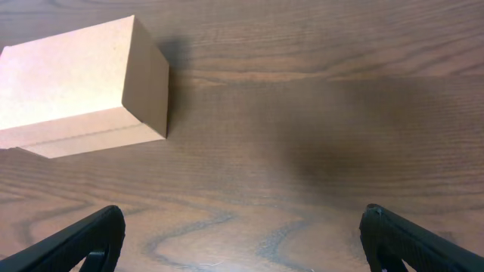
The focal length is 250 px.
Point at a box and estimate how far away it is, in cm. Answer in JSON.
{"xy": [85, 75], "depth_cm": 27.6}
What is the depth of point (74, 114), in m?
0.257
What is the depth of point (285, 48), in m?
0.357
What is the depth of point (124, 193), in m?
0.320
